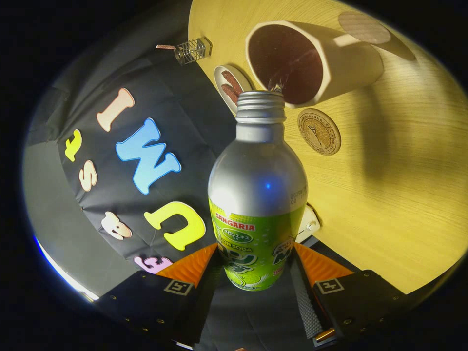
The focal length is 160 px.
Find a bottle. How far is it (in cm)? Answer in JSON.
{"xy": [258, 181], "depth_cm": 7.8}
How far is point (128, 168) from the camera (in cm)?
64.0
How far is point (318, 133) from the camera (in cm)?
24.5
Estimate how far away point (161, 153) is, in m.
0.657
